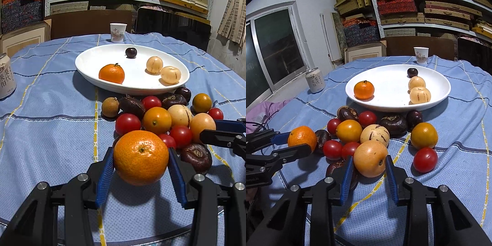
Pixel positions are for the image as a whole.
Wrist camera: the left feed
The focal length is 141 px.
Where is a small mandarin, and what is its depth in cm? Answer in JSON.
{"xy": [112, 73], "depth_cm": 22.3}
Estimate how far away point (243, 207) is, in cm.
4.5
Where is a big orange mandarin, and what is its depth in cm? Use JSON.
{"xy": [140, 157], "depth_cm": 9.7}
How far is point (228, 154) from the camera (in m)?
0.173
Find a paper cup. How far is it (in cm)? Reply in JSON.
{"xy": [118, 32], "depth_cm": 50.5}
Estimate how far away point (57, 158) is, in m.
0.138
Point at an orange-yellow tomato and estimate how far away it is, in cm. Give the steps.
Location: (157, 120)
Edges: (144, 114), (171, 126)
Size in pixels = sqrt((171 - 144)^2 + (126 - 114)^2) = 30 px
Physical size ≈ 3.6 cm
Depth = focal length * physical size / size in pixels = 141 * 3.6 / 30 = 16.9 cm
